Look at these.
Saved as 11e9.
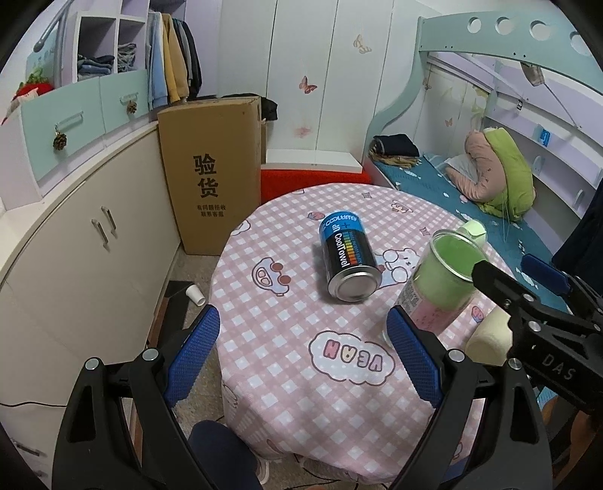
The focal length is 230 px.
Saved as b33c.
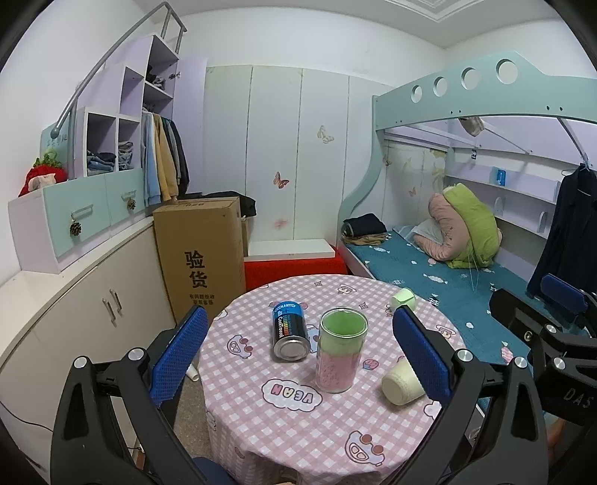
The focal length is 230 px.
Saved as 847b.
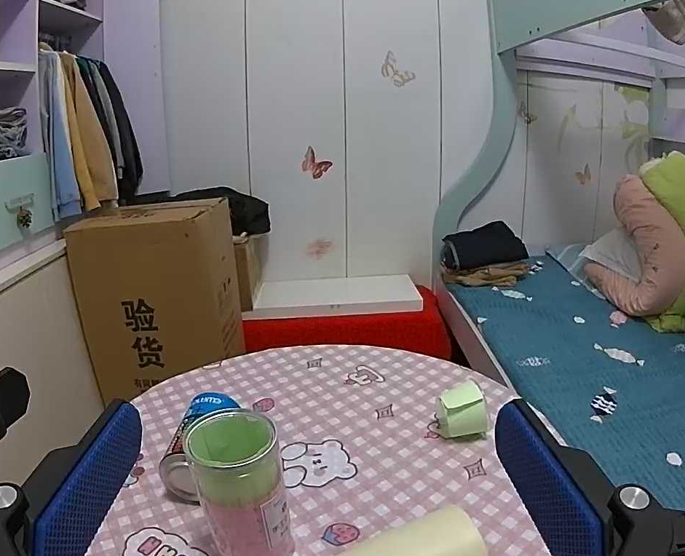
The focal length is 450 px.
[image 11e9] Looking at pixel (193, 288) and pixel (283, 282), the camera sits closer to pixel (283, 282).
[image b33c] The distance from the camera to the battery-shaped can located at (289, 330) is 0.379m.
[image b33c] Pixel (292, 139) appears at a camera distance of 1.689m.
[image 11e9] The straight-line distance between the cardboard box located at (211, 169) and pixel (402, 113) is 1.467m.
